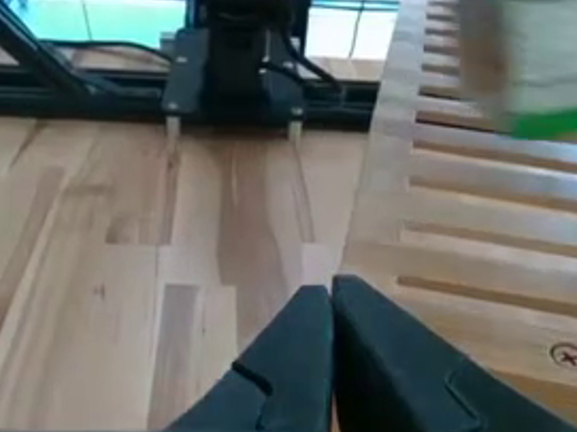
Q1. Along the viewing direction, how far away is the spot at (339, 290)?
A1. Depth: 4 inches.

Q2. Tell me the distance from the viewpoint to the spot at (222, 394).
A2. Roughly 3 inches from the viewpoint.

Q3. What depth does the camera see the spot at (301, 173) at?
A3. Estimated at 22 inches.

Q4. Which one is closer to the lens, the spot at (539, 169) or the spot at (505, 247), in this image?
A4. the spot at (505, 247)

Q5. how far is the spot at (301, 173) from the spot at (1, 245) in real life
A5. About 9 inches, straight-line.

